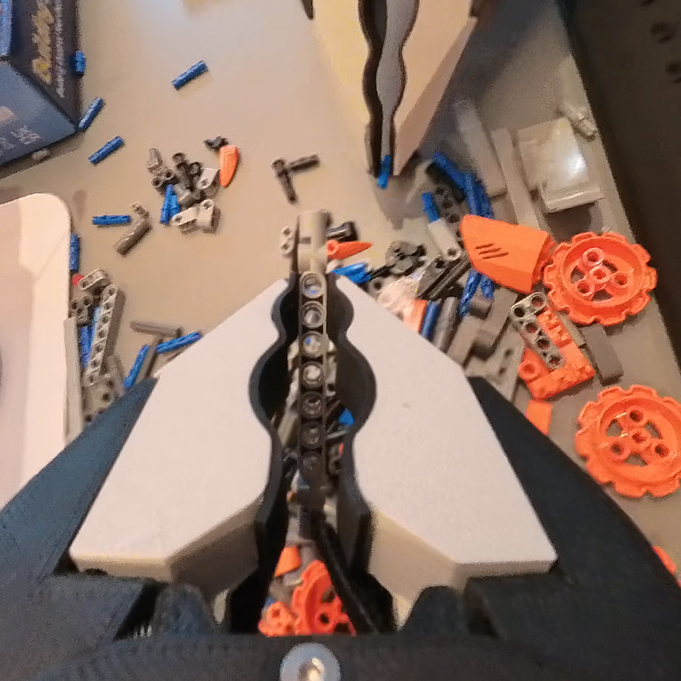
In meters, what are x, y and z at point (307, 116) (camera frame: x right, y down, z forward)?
(-0.020, -0.125, 0.272)

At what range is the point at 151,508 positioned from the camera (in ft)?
0.227

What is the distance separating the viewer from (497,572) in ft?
0.211

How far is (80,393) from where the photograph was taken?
250 millimetres

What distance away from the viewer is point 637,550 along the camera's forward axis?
0.067 m

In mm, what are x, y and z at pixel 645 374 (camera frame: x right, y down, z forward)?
(120, 13, 202)

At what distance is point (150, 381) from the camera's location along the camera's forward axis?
0.093 meters

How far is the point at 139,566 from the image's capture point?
2.45 inches

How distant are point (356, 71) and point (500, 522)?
17.9cm

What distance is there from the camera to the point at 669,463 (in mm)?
185

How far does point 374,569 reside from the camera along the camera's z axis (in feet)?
0.240

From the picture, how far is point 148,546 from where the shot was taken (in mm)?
64

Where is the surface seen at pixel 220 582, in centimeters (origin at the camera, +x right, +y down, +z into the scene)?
(-1.7, 3.4, 6.9)
